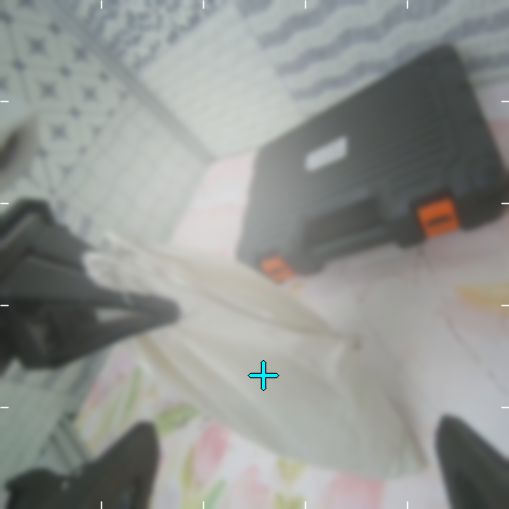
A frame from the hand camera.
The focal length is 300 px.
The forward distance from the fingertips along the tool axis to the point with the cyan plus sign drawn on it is three inches.
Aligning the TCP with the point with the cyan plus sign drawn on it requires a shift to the left.
